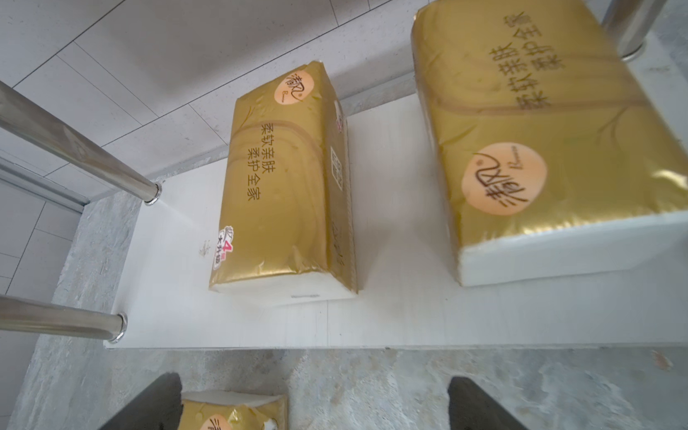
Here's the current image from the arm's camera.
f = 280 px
the surface at 548,31 range from camera: 15 cm.
the surface at 99,381 z distance from camera: 35 cm.
viewer distance to the surface at 601,164: 12 cm.
more distant of the surface at 556,298 / the surface at 344,14: The surface at 344,14.
the surface at 291,209 z-depth: 17 cm.
the surface at 427,39 z distance from camera: 18 cm.
Euclidean distance the surface at 99,381 to the surface at 291,209: 43 cm.
